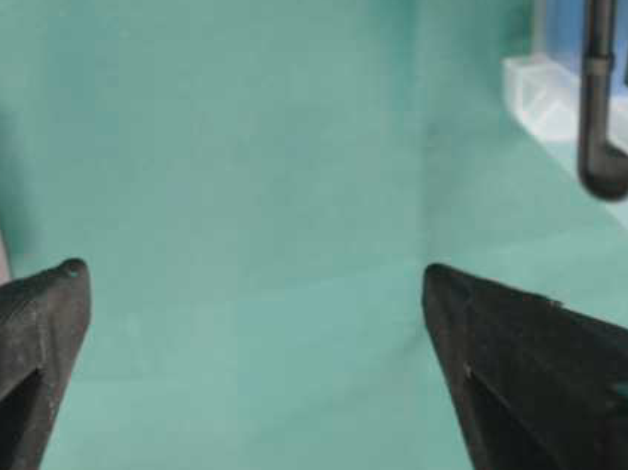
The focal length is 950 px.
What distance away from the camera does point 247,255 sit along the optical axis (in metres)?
0.417

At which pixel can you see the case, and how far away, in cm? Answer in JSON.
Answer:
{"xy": [558, 98], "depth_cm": 36.3}

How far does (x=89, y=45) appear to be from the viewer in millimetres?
360

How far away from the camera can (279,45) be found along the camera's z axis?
377 mm

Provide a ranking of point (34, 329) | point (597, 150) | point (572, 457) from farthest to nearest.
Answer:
point (597, 150) → point (34, 329) → point (572, 457)

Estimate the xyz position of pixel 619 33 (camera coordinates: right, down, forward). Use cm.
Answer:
(10.0, -6.6, 31.6)

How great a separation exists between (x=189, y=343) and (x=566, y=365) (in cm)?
33.1

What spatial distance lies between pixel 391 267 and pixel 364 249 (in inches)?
0.66

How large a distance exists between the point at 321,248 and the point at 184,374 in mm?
88

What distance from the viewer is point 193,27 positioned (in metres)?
0.367

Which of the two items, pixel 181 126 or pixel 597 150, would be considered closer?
pixel 597 150

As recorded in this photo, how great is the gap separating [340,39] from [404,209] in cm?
8.5

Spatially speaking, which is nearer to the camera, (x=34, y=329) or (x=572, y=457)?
(x=572, y=457)

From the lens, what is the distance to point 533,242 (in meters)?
0.448

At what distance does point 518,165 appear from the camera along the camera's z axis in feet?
1.402

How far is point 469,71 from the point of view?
40.1 cm

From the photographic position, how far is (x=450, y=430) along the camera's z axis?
0.490 m

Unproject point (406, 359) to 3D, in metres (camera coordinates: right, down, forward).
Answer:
(0.045, 0.061, 0.463)
